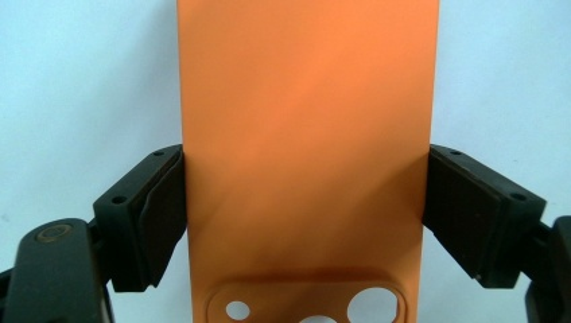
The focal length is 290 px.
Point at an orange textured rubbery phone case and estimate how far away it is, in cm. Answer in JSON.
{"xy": [307, 70], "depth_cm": 7.7}
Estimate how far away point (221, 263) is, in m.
0.08
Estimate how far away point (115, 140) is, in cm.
12.6
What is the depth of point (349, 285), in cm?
8.5
